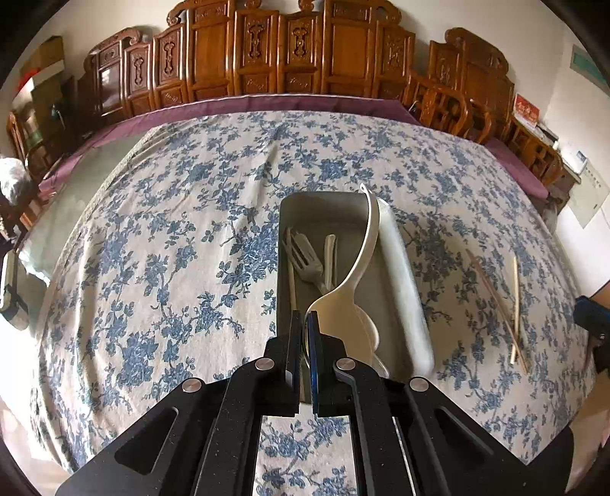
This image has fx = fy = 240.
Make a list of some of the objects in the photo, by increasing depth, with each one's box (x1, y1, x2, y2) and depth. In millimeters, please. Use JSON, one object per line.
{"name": "white plastic ladle", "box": [307, 184, 379, 366], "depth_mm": 143}
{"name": "blue floral tablecloth", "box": [32, 111, 594, 496], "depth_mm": 245}
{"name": "silver fork", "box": [283, 231, 328, 295], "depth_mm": 260}
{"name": "gray metal tray", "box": [276, 192, 413, 382], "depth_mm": 278}
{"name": "wooden armchair", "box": [402, 71, 473, 137], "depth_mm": 710}
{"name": "purple seat cushion", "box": [39, 94, 420, 199], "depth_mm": 888}

